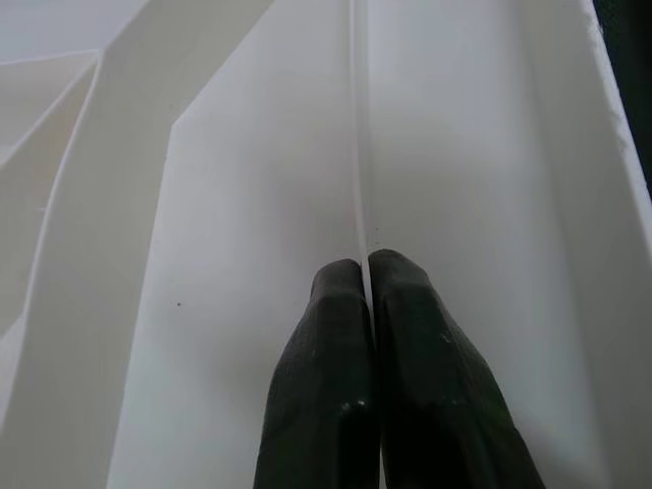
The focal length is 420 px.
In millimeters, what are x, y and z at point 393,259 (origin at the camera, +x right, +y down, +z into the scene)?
(13, 4, 88)

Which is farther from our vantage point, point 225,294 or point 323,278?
point 225,294

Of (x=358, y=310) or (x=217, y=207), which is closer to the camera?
(x=358, y=310)

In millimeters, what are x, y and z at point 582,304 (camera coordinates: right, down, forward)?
(58, 14, 95)

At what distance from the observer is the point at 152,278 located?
0.474 feet

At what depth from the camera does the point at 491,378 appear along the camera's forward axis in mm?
83

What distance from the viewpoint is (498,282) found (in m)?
0.11

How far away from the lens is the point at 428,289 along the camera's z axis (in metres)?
0.08

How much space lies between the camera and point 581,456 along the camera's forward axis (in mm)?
85

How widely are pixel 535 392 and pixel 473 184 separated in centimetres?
5.9

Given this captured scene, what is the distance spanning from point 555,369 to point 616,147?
0.159 feet

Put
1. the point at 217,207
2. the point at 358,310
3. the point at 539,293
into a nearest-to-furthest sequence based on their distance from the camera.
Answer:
the point at 358,310 → the point at 539,293 → the point at 217,207

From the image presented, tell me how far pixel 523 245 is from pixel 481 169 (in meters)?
0.03

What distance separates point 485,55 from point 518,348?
10.0 centimetres

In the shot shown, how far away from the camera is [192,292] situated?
12.9 cm

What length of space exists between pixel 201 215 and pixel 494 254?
3.63 inches

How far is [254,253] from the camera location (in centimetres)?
13.3

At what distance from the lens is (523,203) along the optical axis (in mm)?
117

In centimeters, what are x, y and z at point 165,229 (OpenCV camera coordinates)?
(-6.0, -0.5, 15.2)

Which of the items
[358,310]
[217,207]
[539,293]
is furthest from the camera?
[217,207]

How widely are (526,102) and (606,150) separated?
2.10 inches

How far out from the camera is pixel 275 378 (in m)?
0.07
